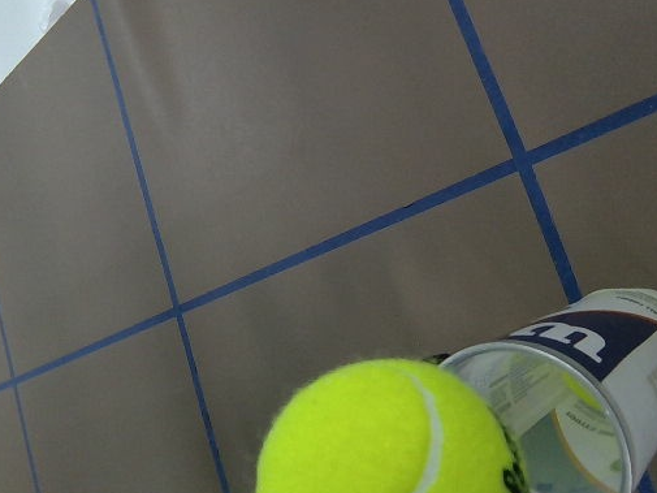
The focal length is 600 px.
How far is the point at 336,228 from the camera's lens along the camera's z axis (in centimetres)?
51.1

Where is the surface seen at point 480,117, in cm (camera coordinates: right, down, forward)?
(10.9, -9.2, 42.4)

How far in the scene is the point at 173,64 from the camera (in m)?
0.618

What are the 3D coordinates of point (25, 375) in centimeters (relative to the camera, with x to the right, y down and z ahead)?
(-43.0, 18.2, 86.7)

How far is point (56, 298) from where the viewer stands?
79.8 centimetres

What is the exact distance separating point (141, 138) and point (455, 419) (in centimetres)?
59.9

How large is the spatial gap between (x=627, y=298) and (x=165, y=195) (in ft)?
1.527

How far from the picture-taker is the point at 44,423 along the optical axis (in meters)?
0.845

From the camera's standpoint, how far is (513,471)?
0.133 m

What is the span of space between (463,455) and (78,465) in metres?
0.794

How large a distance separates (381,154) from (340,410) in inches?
14.11

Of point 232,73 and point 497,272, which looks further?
point 232,73

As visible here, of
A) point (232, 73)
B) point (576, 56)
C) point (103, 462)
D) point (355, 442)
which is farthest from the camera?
point (103, 462)

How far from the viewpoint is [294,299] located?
54.7cm

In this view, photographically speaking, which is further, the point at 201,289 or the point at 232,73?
the point at 201,289

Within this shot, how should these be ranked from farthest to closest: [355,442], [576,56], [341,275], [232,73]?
[232,73]
[341,275]
[576,56]
[355,442]

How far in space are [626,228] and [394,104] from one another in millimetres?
192

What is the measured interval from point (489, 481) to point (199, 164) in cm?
52.4

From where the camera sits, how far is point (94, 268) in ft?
2.419

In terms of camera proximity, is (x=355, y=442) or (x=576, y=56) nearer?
(x=355, y=442)

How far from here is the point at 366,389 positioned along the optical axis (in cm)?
14.2

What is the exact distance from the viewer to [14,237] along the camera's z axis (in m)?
0.853

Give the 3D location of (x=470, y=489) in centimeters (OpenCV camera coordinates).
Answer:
(2.9, 5.0, 12.5)
